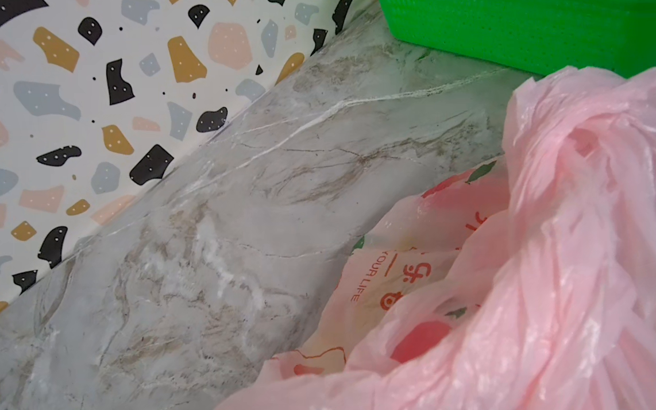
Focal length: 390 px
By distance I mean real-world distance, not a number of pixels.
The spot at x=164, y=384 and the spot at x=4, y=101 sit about thirty-one centimetres from each other.
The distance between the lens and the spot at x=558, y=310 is ten centimetres.
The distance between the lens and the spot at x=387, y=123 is forty-three centimetres.
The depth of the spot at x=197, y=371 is thirty centimetres.
